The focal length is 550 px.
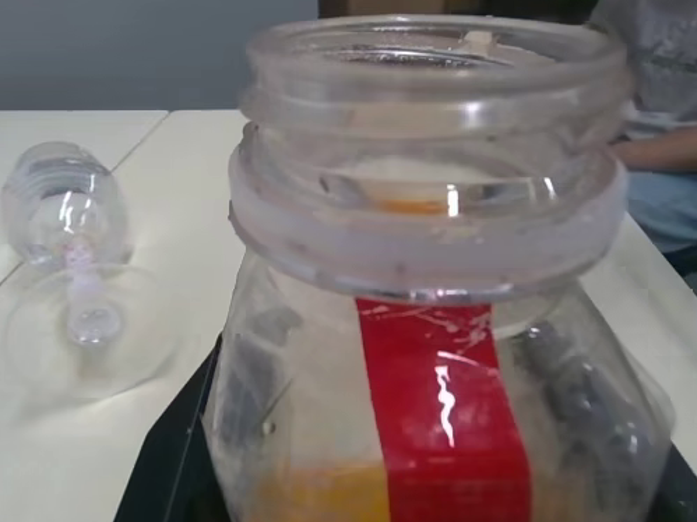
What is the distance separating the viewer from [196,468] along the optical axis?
6.3cm

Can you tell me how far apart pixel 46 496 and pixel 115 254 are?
0.566 ft

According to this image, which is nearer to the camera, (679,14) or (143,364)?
(143,364)

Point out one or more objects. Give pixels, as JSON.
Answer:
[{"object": "wine glass", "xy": [77, 258]}]

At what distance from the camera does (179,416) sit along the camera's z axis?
0.228ft

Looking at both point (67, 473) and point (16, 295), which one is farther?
point (16, 295)

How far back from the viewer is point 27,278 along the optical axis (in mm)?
331

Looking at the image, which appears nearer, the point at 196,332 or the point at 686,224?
the point at 196,332

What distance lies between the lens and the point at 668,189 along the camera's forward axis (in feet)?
3.205

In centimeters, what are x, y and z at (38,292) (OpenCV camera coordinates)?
(-18.1, 1.8, 31.6)

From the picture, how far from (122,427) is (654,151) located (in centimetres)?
100.2

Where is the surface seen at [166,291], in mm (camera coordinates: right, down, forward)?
(-103, 17, 312)

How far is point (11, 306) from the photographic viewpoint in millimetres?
305

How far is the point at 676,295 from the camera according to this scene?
1.006 ft

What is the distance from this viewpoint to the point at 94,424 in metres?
0.235

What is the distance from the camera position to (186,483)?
0.061 metres

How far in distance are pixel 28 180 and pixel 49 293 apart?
2.57 inches

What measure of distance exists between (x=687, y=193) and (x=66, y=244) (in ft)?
3.310
